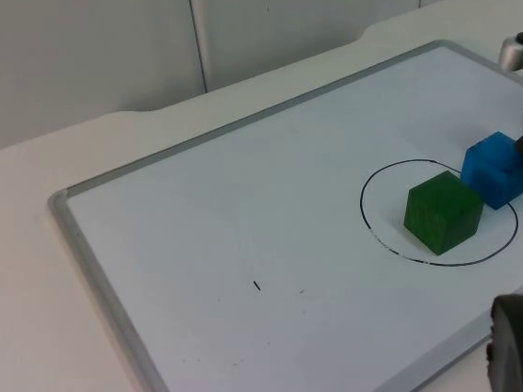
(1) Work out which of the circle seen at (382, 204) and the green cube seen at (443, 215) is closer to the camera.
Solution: green cube
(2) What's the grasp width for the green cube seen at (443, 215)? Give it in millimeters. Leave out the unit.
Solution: 71
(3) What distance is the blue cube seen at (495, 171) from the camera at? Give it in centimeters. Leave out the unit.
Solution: 54.0
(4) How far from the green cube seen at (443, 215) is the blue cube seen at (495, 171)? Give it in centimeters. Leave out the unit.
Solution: 8.2
